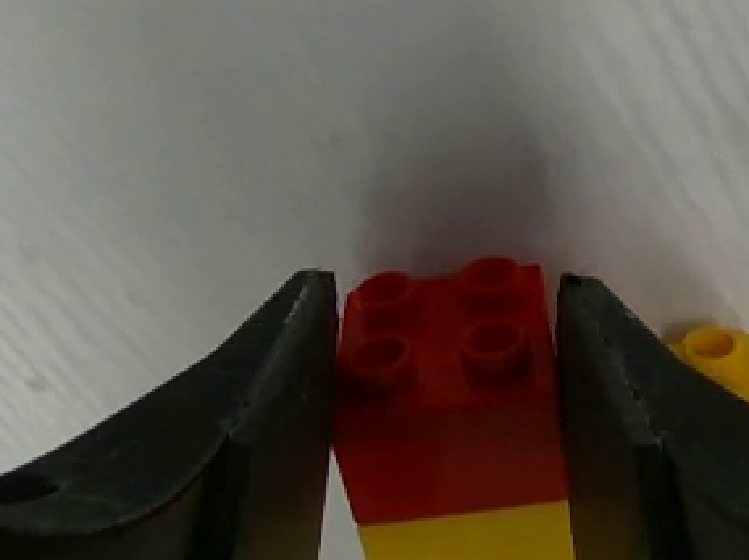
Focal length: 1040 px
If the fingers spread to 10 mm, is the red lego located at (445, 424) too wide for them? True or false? true
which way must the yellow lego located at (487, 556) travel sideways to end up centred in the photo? left
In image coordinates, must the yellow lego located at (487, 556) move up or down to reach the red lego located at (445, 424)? up
